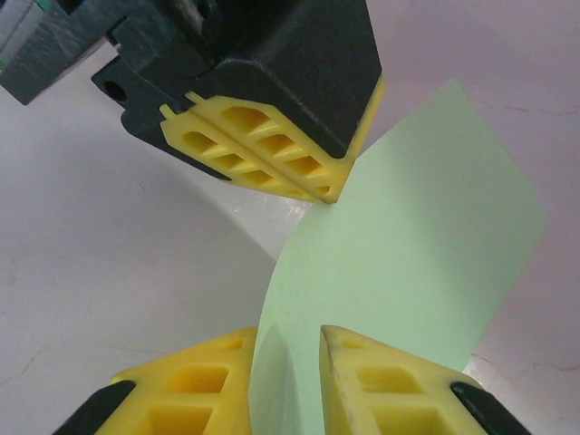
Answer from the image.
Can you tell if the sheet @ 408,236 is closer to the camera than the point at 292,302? No
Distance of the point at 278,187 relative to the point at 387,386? 0.064 meters
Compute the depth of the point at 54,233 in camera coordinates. 0.142 meters
